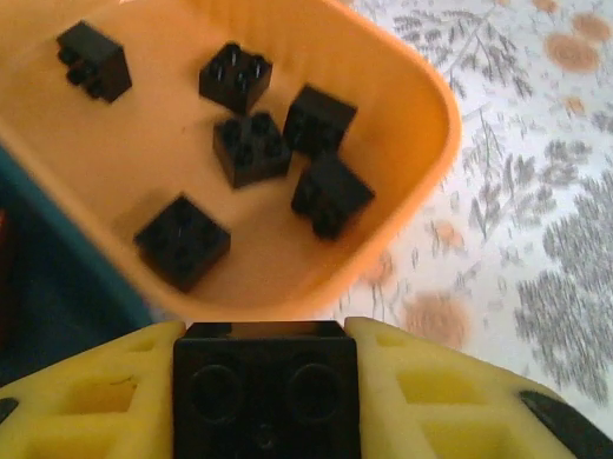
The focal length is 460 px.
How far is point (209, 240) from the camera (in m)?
0.204
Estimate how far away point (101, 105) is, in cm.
26.2
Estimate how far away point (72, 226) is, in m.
0.155
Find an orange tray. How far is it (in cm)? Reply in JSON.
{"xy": [395, 94], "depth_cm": 22.7}
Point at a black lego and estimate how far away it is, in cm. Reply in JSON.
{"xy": [268, 383], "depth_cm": 7.2}
